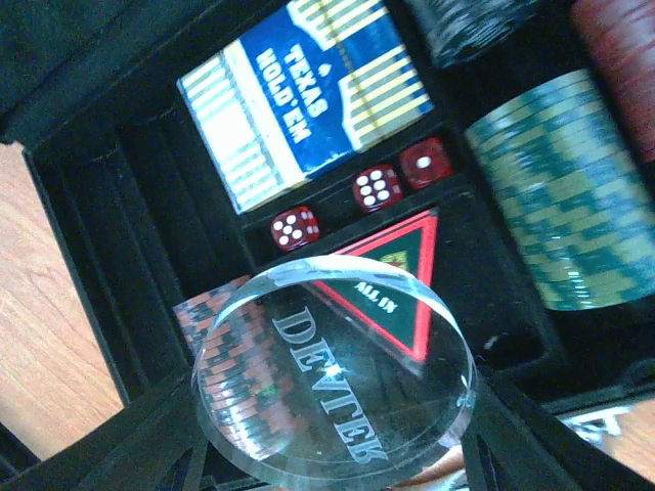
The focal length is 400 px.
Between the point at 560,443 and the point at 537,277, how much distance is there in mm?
86

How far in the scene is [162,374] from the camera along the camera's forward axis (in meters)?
0.217

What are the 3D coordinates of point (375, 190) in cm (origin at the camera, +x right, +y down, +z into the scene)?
(1.9, -2.2, 16.3)

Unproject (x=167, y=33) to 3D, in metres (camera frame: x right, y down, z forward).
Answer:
(-0.068, -0.089, 0.167)

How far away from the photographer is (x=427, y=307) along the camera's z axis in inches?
3.05

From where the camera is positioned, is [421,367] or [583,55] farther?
[583,55]

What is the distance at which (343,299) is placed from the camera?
0.251 feet

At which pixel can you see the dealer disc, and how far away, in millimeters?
(332, 374), 83 millimeters

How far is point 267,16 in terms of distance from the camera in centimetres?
16.1

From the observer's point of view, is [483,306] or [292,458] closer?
[292,458]

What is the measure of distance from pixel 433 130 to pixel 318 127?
1.73 inches

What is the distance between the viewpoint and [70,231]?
210mm

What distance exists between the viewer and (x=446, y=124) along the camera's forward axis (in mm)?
147

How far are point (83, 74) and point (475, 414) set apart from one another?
0.674 feet

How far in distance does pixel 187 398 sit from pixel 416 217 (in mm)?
111

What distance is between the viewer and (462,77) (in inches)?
5.86

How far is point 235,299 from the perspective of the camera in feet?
0.264

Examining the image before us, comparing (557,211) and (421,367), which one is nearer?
(421,367)
